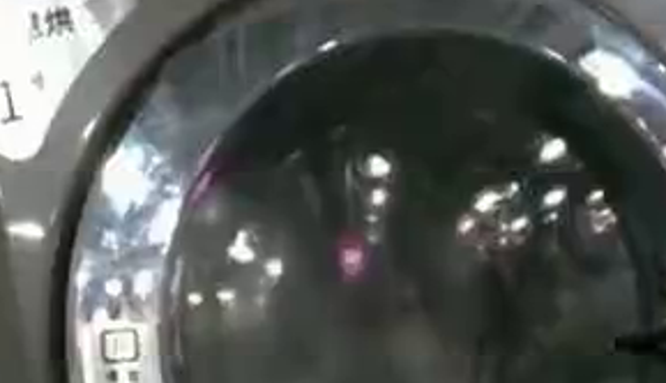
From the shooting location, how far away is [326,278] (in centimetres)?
56.7

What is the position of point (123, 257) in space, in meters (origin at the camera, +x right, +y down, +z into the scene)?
(-0.143, 0.045, 0.506)

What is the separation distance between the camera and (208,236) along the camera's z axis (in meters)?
0.534

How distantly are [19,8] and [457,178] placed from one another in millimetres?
344

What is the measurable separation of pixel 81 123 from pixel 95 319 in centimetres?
13.5

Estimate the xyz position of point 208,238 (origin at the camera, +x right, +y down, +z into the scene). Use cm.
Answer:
(-8.9, 3.4, 53.4)

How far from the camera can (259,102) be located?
547 millimetres

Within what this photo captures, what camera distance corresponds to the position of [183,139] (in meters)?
0.526

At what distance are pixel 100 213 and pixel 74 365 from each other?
4.09 inches

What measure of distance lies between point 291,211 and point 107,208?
0.134m

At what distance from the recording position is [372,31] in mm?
570

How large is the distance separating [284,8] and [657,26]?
1.013 feet

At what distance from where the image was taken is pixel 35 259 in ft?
1.652

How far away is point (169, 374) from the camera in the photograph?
0.498 m

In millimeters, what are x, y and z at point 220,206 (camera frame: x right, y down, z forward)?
(-81, 11, 539)

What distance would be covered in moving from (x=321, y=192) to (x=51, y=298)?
20.8 cm

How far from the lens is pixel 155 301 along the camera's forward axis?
0.503 m

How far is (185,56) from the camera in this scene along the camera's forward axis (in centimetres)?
53.6
